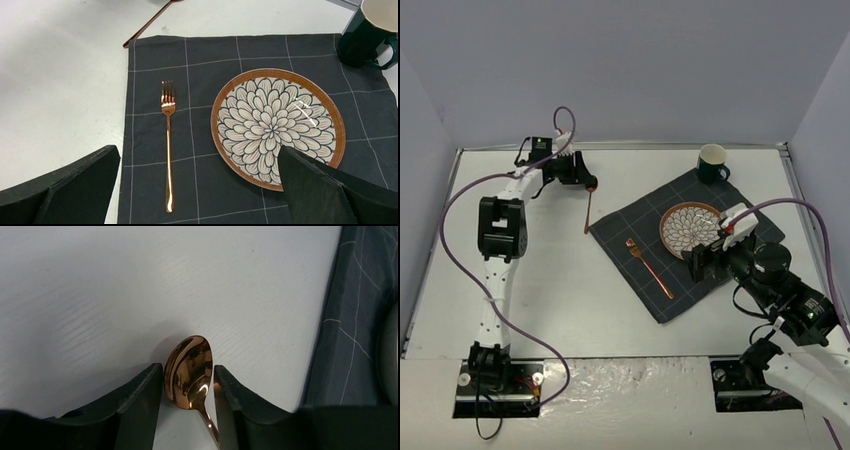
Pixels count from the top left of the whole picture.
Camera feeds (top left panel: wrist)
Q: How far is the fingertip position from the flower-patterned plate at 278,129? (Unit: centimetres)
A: It's 31.1 cm.
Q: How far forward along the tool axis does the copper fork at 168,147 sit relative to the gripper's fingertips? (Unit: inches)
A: 5.9 in from the fingertips.
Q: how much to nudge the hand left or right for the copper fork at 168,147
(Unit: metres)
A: 0.046 m left to line up with the copper fork at 168,147.
